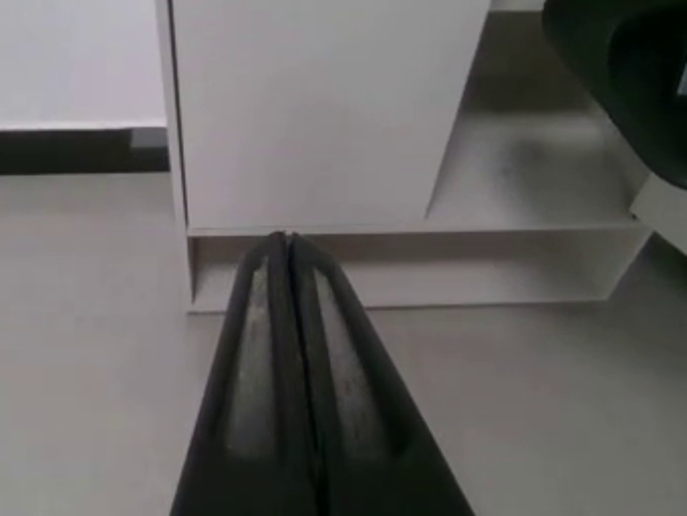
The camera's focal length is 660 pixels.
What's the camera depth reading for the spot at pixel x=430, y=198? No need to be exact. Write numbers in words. five hundred fifty-seven millimetres
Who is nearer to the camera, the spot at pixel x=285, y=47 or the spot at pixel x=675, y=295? the spot at pixel x=285, y=47
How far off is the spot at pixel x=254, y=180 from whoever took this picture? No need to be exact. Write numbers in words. five hundred seven millimetres
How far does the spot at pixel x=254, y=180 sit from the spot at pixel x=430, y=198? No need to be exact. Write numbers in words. one hundred forty-seven millimetres
